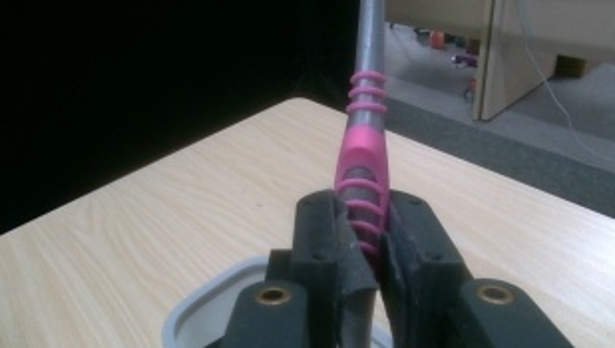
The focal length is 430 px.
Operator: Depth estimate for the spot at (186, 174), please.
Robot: Looks like 53.5 cm.
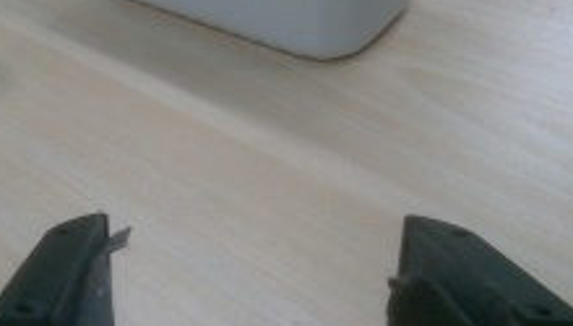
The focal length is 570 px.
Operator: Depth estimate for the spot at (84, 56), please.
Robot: Looks like 24.6 cm.
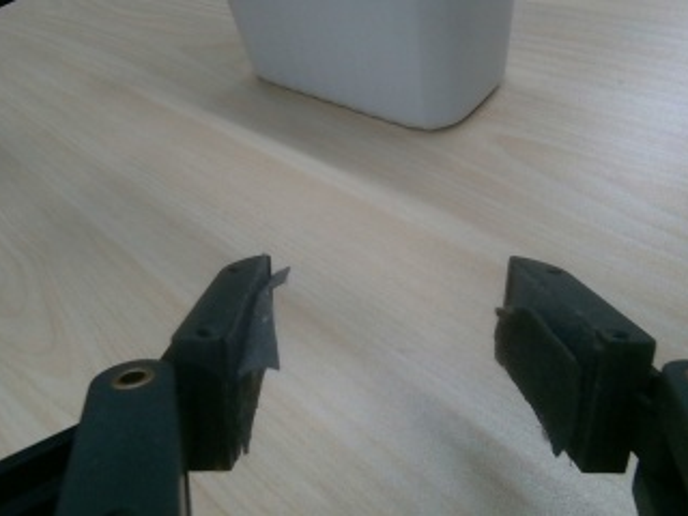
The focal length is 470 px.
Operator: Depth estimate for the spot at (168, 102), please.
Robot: Looks like 28.6 cm.
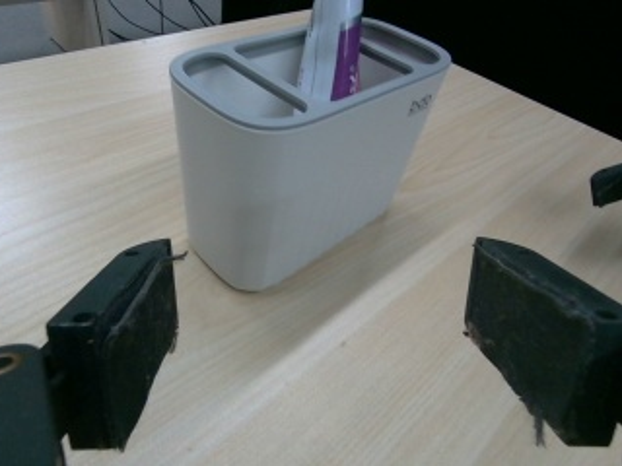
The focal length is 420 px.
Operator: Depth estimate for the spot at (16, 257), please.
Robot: Looks like 23.0 cm.
